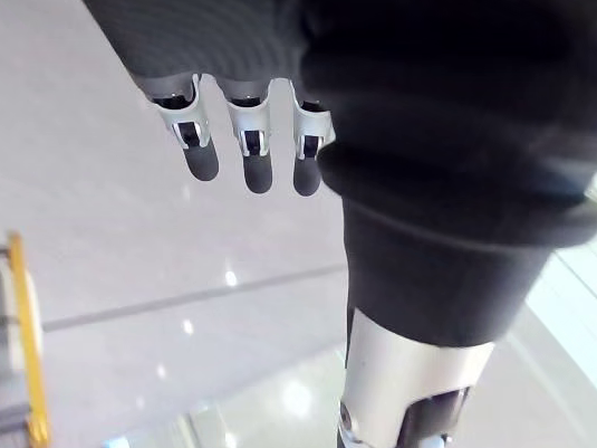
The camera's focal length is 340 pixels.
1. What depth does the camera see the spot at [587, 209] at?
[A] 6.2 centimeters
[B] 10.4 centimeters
A
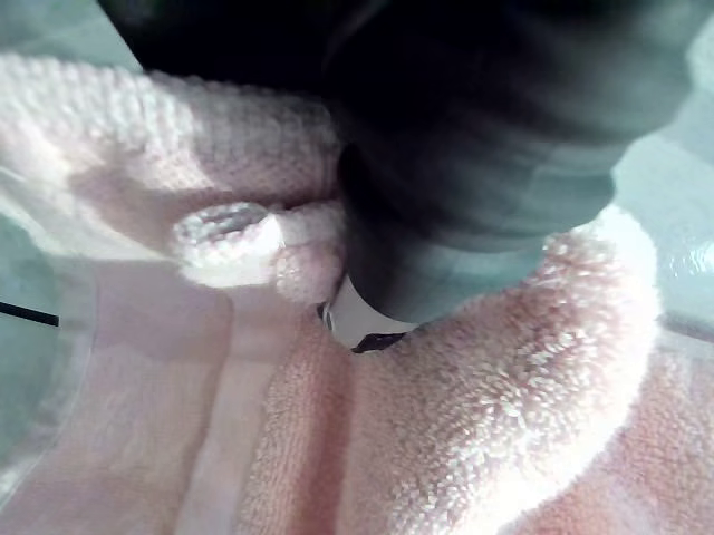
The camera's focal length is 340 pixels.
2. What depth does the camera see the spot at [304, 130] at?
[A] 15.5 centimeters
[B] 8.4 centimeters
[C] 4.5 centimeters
B
